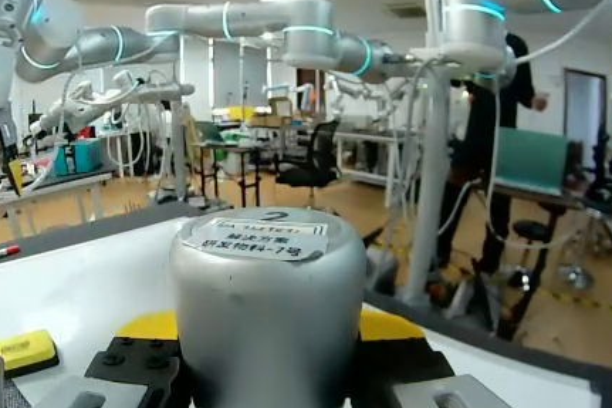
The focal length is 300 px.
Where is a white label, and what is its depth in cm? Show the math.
Position in the image: (288, 242)
Edges: (191, 236), (327, 243)
Span in pixels = √((327 − 191)² + (243 − 236)²) = 136 px
Real span ≈ 3.4 cm
Depth = focal length × real span / span in pixels = 300 × 3.4 / 136 = 7.5 cm
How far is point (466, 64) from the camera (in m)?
0.436
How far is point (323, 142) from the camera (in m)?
2.496
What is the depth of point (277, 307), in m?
0.061
